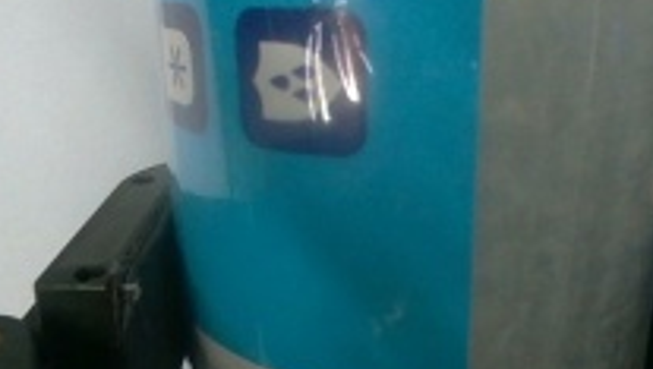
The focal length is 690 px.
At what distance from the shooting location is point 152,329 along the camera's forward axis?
0.243 ft

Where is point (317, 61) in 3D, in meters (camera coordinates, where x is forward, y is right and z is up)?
(0.057, -0.001, 0.010)

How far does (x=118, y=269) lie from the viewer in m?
0.07

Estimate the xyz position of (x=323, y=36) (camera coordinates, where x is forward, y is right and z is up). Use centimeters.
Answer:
(5.7, 0.0, 1.2)

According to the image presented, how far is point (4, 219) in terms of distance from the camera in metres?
0.18

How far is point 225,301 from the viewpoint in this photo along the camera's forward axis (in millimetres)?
71

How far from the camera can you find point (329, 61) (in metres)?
0.06

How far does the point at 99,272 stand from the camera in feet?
0.23

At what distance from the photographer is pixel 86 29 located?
18.5cm

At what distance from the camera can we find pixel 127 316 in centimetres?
6.9

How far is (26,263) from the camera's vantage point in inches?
6.98
